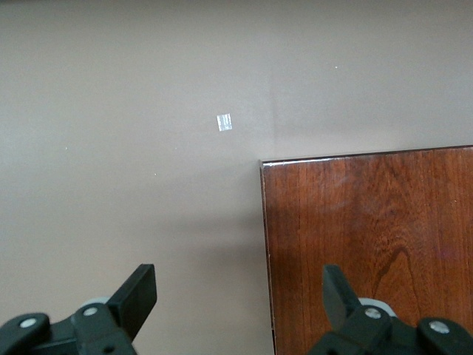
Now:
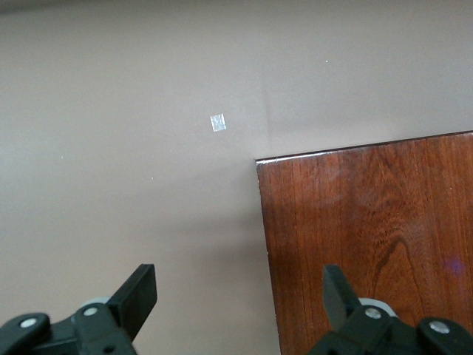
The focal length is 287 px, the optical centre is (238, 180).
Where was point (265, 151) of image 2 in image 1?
[270, 154]
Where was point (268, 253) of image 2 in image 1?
[270, 255]
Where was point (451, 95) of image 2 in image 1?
[457, 108]
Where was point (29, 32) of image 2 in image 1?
[40, 21]
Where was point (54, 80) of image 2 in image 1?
[62, 71]
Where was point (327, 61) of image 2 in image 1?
[336, 67]
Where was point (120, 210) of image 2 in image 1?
[121, 204]
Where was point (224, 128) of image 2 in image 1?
[230, 128]
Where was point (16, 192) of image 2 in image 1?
[18, 181]
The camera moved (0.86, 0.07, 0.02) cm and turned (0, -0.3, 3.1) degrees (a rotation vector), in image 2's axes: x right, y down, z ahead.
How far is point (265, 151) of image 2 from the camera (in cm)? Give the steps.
Same point in image 1: (270, 154)
Lens distortion: small
Corrected for the turn = (270, 154) rotated by (0, 0.3, -3.1) degrees = (270, 152)
Disparity in x = 270 - 265 = 5 px, too small to triangulate
Depth ~ 54.2 cm
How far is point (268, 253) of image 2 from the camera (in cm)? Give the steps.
Same point in image 1: (270, 255)
Lens distortion: small
Corrected for the turn = (270, 255) rotated by (0, 0.3, -3.1) degrees = (276, 253)
Disparity in x = 276 - 268 = 8 px, too small to triangulate
Depth ~ 34.4 cm
